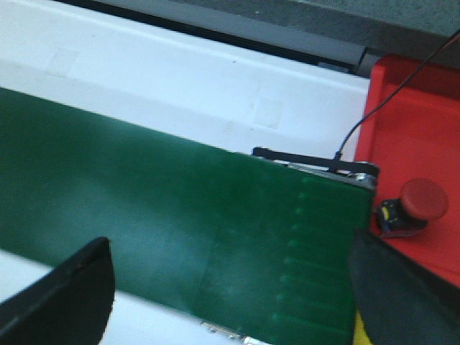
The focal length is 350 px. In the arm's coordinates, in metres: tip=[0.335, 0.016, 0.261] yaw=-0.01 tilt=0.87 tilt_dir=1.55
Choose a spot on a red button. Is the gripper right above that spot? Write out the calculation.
Red button: at (424, 198)
Where the gripper would land: (234, 319)
Error right in the image ~ 0.159 m
Error up in the image ~ 0.089 m
Image right, in the arm's axes = (cos(yaw), sin(yaw)) = (cos(-0.01), sin(-0.01)) = (1.000, -0.010)
Image up, in the arm's axes = (-sin(yaw), cos(yaw)) = (0.010, 1.000)
Move = error right * image right + error up * image up = 0.159 * (1.000, -0.010) + 0.089 * (0.010, 1.000) = (0.160, 0.087) m
New position = tip + move = (0.335, 0.016) + (0.160, 0.087) = (0.495, 0.103) m
Length of the move = sqrt(0.160**2 + 0.087**2) = 0.182 m
Lined up (within 0.02 m)? 0.182 >= 0.02, so no
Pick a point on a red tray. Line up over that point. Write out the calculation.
Red tray: at (411, 138)
Where the gripper would land: (234, 319)
Error right in the image ~ 0.208 m
Error up in the image ~ 0.193 m
Image right, in the arm's axes = (cos(yaw), sin(yaw)) = (cos(-0.01), sin(-0.01)) = (1.000, -0.010)
Image up, in the arm's axes = (-sin(yaw), cos(yaw)) = (0.010, 1.000)
Move = error right * image right + error up * image up = 0.208 * (1.000, -0.010) + 0.193 * (0.010, 1.000) = (0.210, 0.191) m
New position = tip + move = (0.335, 0.016) + (0.210, 0.191) = (0.545, 0.207) m
Length of the move = sqrt(0.210**2 + 0.191**2) = 0.284 m
Lined up already (within 0.02 m)? 0.284 >= 0.02, so no
